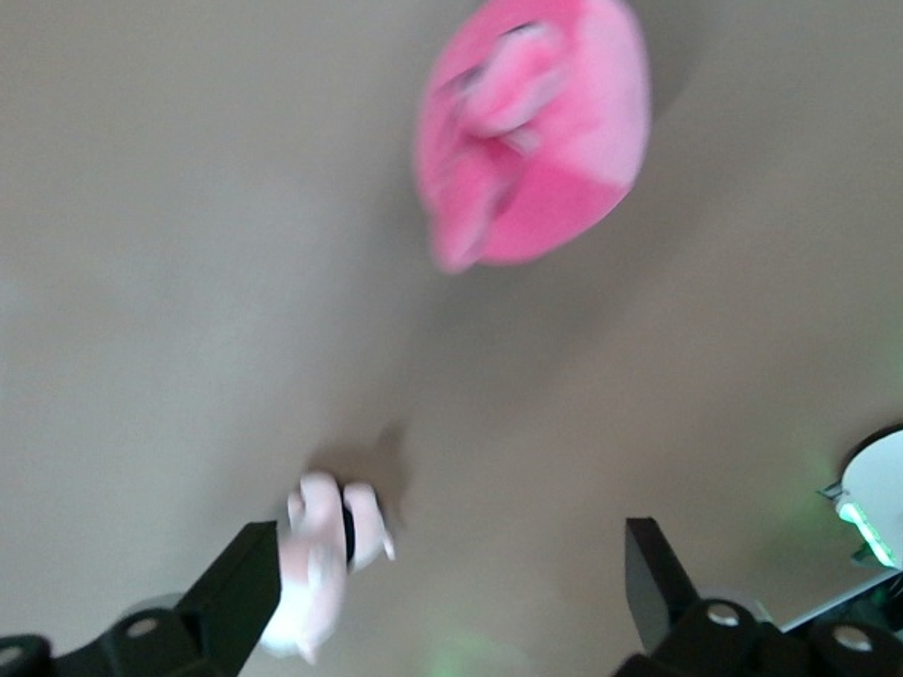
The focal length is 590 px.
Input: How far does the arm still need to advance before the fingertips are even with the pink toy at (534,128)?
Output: Approximately 19.6 centimetres.
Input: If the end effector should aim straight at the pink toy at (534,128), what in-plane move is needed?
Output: 3.8 centimetres right / 14.5 centimetres up.
